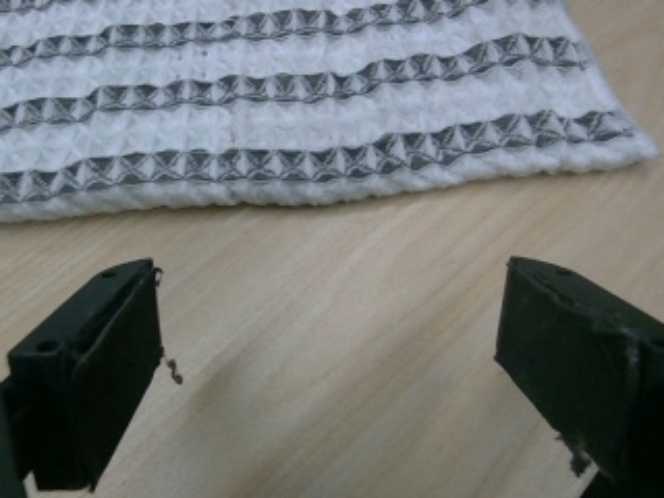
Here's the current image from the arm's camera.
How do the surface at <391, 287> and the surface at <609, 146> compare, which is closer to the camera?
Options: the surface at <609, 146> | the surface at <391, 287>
the surface at <391, 287>
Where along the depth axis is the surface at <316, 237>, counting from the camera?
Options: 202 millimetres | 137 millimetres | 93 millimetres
137 millimetres
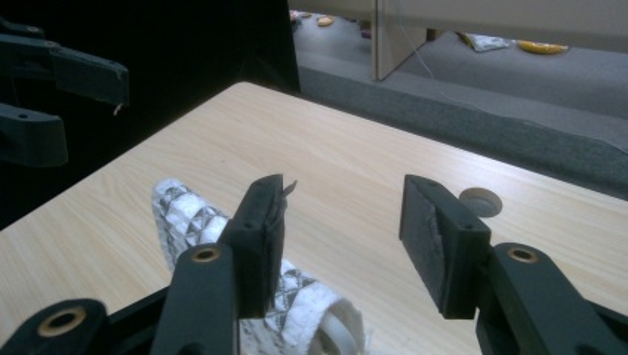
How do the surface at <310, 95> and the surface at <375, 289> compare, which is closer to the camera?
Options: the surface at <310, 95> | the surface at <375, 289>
the surface at <375, 289>
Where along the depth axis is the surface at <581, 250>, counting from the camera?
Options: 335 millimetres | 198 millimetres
335 millimetres
